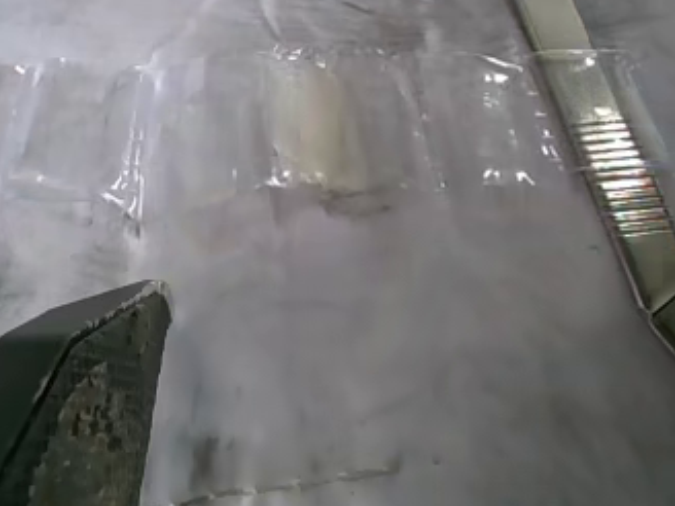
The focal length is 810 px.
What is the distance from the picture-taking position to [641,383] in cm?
9.4

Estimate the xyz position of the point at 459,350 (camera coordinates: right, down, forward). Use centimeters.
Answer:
(1.5, 1.2, 9.8)

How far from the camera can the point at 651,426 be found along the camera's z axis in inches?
3.57

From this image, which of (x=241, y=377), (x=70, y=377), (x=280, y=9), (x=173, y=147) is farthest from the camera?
(x=280, y=9)

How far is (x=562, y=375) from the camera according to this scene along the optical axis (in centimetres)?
9.5

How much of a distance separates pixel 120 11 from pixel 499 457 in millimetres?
101

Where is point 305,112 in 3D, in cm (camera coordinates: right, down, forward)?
(-0.5, -2.2, 12.5)

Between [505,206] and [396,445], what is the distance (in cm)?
3.8

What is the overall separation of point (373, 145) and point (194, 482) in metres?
0.055

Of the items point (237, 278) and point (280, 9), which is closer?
point (237, 278)

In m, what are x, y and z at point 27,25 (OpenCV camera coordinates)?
(-0.054, -0.040, 0.141)

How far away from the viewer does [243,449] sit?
0.299ft

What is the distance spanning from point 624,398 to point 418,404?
0.024m

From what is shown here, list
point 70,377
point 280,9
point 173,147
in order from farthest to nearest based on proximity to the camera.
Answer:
point 280,9 > point 173,147 > point 70,377

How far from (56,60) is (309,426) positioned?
79mm

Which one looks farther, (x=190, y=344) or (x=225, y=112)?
(x=225, y=112)

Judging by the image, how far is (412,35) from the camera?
0.446ft

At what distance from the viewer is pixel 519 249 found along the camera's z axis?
0.350ft

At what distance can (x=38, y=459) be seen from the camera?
0.215 feet

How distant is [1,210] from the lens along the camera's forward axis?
4.47 inches

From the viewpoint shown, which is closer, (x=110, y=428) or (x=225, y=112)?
(x=110, y=428)

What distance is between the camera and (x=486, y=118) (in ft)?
0.401
